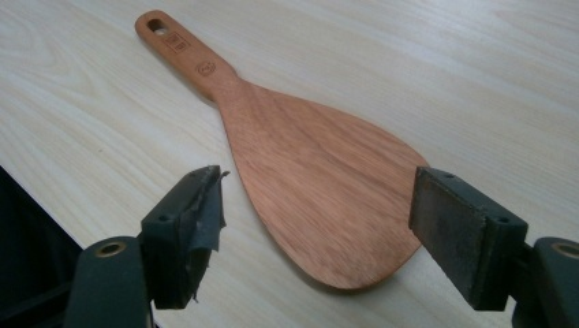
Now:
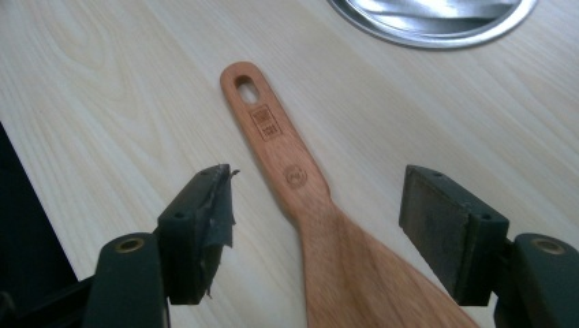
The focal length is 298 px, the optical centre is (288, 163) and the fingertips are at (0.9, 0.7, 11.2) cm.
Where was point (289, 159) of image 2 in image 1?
[198, 59]
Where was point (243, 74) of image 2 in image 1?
[153, 18]
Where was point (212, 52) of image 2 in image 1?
[126, 15]
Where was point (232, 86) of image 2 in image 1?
[146, 28]
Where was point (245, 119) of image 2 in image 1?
[159, 45]
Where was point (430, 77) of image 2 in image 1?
out of view
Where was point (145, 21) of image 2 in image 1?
[65, 9]
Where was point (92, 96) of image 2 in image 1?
[26, 68]
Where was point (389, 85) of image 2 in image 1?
out of view
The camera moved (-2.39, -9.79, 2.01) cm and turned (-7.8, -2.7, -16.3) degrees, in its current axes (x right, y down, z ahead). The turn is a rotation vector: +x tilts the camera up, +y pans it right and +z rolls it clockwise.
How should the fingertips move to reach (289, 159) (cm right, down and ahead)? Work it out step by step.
Match in image 1: (198, 59)
Lens distortion: small
With the camera's turn undone = (198, 59) rotated by (7.8, 2.7, 16.3) degrees = (248, -8)
Parallax in y = -8 − 159 = -167 px
Pixels from centre = -8 − 163 = -171 px
Depth = (focal length × move down − pixels from centre × move ahead) / parallax = (298 × (-9.79) − (-171) × 2.01) / (-167) = (-2917.42 − (-343.71)) / (-167) = -2573.71 / (-167) = 15.4 cm
Right of the camera = (x − centre x) × depth / focal length = (289 − 288) × 15.4 / 298 = 0.1 cm
Down from the camera = (y − centre y) × depth / focal length = (159 − 163) × 15.4 / 298 = -0.2 cm
From the fingertips = (right, down, depth) − fingertips = (0.1, -0.2, 15.4) − (0.9, 0.7, 11.2) = (-0.8, -0.9, 4.2) cm
Between the fingers? no
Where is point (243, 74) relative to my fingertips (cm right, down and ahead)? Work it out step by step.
Match in image 1: (153, 18)
Lens distortion: small
With the camera's turn undone = (153, 18) rotated by (7.8, 2.7, 16.3) degrees = (213, -66)
Parallax in y = -66 − 74 = -140 px
Pixels from centre = -66 − 163 = -229 px
Depth = (focal length × move down − pixels from centre × move ahead) / parallax = (298 × (-9.79) − (-229) × 2.01) / (-140) = (-2917.42 − (-460.29)) / (-140) = -2457.13 / (-140) = 17.6 cm
Right of the camera = (x − centre x) × depth / focal length = (243 − 288) × 17.6 / 298 = -2.7 cm
Down from the camera = (y − centre y) × depth / focal length = (74 − 163) × 17.6 / 298 = -5.3 cm
From the fingertips = (right, down, depth) − fingertips = (-2.7, -5.3, 17.6) − (0.9, 0.7, 11.2) = (-3.6, -6.0, 6.4) cm
Between the fingers? no
